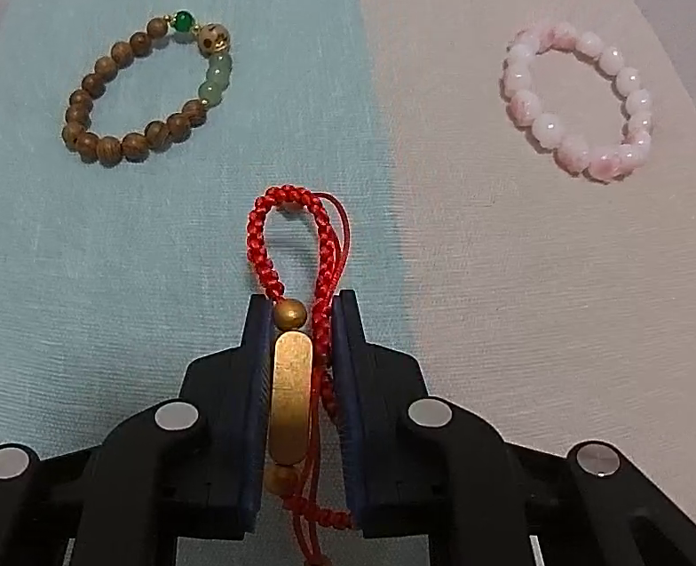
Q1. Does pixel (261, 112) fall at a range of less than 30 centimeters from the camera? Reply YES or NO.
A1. YES.

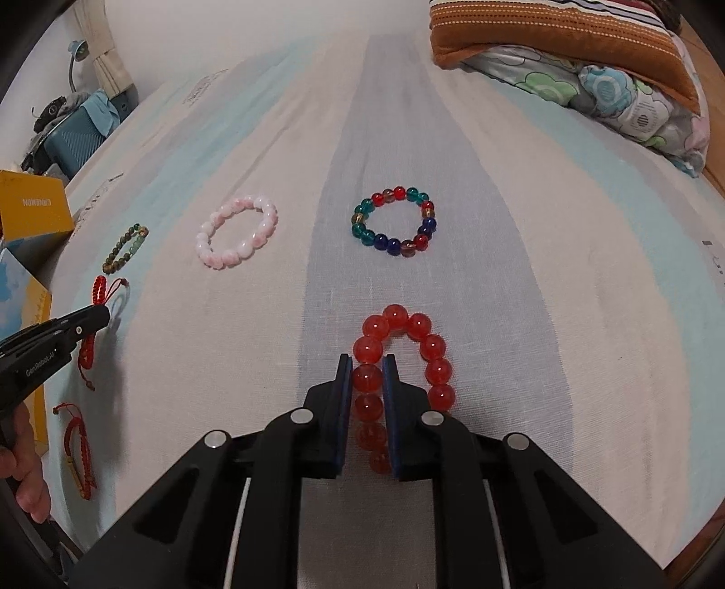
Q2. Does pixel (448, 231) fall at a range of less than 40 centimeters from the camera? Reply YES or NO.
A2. YES.

